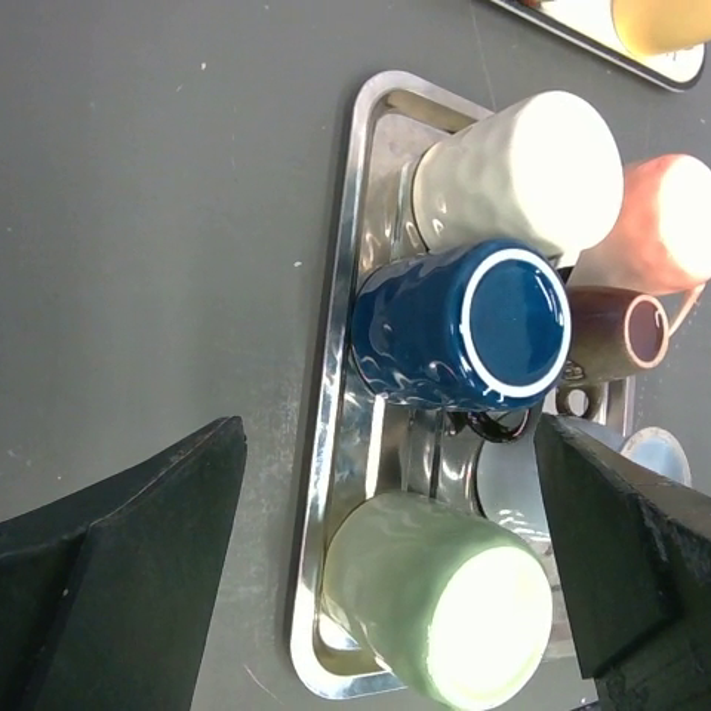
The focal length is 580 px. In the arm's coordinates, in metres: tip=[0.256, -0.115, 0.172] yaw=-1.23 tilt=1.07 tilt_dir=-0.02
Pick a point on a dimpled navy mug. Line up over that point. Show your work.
Dimpled navy mug: pixel (473, 334)
Going straight down, the gripper lands at: (217, 420)
Error right in the image: about 0.088 m
Error up in the image: about 0.040 m
Image right, in the arm's axes = (cos(yaw), sin(yaw)) = (cos(-1.23), sin(-1.23)) = (0.334, -0.942)
Image up, in the arm's axes = (-sin(yaw), cos(yaw)) = (0.942, 0.334)
Move = error right * image right + error up * image up = 0.088 * (0.334, -0.942) + 0.040 * (0.942, 0.334) = (0.067, -0.070) m
New position = tip + move = (0.256, -0.115) + (0.067, -0.070) = (0.323, -0.185) m
Length of the move = sqrt(0.067^2 + (-0.070)^2) = 0.097 m
Lined up already (within 0.02 m)? 0.097 >= 0.02, so no
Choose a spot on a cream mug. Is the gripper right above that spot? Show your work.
Cream mug: pixel (525, 171)
Going straight down, the gripper lands at: (217, 420)
Error right in the image: about 0.120 m
Error up in the image: about 0.121 m
Image right, in the arm's axes = (cos(yaw), sin(yaw)) = (cos(-1.23), sin(-1.23)) = (0.334, -0.942)
Image up, in the arm's axes = (-sin(yaw), cos(yaw)) = (0.942, 0.334)
Move = error right * image right + error up * image up = 0.120 * (0.334, -0.942) + 0.121 * (0.942, 0.334) = (0.154, -0.073) m
New position = tip + move = (0.256, -0.115) + (0.154, -0.073) = (0.410, -0.188) m
Length of the move = sqrt(0.154^2 + (-0.073)^2) = 0.170 m
Lined up (within 0.02 m)? 0.170 >= 0.02, so no
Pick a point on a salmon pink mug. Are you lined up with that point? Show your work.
Salmon pink mug: pixel (658, 222)
Going straight down, the gripper lands at: (217, 420)
Error right in the image: about 0.223 m
Error up in the image: about 0.112 m
Image right, in the arm's axes = (cos(yaw), sin(yaw)) = (cos(-1.23), sin(-1.23)) = (0.334, -0.942)
Image up, in the arm's axes = (-sin(yaw), cos(yaw)) = (0.942, 0.334)
Move = error right * image right + error up * image up = 0.223 * (0.334, -0.942) + 0.112 * (0.942, 0.334) = (0.180, -0.173) m
New position = tip + move = (0.256, -0.115) + (0.180, -0.173) = (0.436, -0.288) m
Length of the move = sqrt(0.180^2 + (-0.173)^2) = 0.250 m
Lined up (within 0.02 m)? 0.250 >= 0.02, so no
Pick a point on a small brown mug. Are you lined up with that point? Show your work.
Small brown mug: pixel (621, 334)
Going straight down, the gripper lands at: (217, 420)
Error right in the image: about 0.190 m
Error up in the image: about 0.046 m
Image right, in the arm's axes = (cos(yaw), sin(yaw)) = (cos(-1.23), sin(-1.23)) = (0.334, -0.942)
Image up, in the arm's axes = (-sin(yaw), cos(yaw)) = (0.942, 0.334)
Move = error right * image right + error up * image up = 0.190 * (0.334, -0.942) + 0.046 * (0.942, 0.334) = (0.107, -0.164) m
New position = tip + move = (0.256, -0.115) + (0.107, -0.164) = (0.363, -0.279) m
Length of the move = sqrt(0.107^2 + (-0.164)^2) = 0.196 m
Lined up (within 0.02 m)? 0.196 >= 0.02, so no
